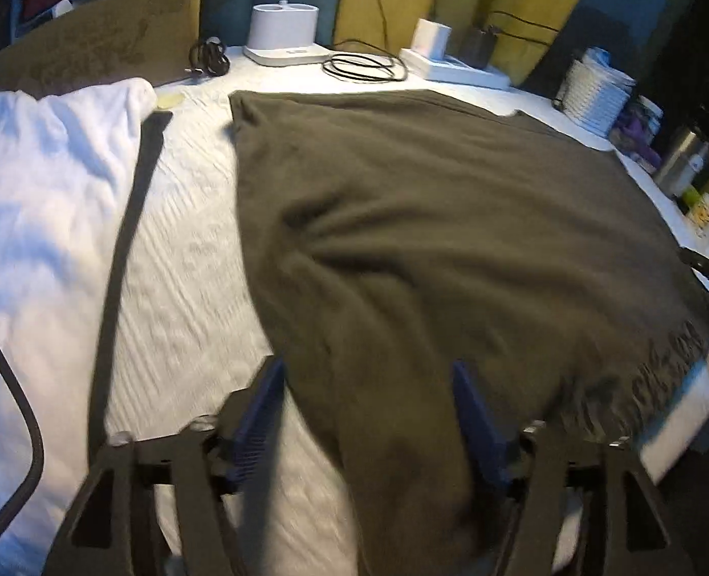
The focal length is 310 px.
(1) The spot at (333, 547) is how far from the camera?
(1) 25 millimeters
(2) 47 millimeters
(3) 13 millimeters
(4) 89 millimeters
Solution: 4
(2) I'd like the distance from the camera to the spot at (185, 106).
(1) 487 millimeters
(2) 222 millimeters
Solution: 2
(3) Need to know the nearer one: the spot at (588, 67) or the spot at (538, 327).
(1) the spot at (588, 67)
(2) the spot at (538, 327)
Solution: 2
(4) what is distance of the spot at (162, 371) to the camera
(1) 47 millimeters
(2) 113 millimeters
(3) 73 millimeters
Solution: 2
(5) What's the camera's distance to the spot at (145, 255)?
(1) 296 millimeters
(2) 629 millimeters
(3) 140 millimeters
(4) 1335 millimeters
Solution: 3
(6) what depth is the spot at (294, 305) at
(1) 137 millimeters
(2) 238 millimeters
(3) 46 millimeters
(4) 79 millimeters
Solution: 1
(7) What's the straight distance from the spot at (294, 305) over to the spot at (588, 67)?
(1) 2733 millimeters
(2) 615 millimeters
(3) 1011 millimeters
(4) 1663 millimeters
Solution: 2
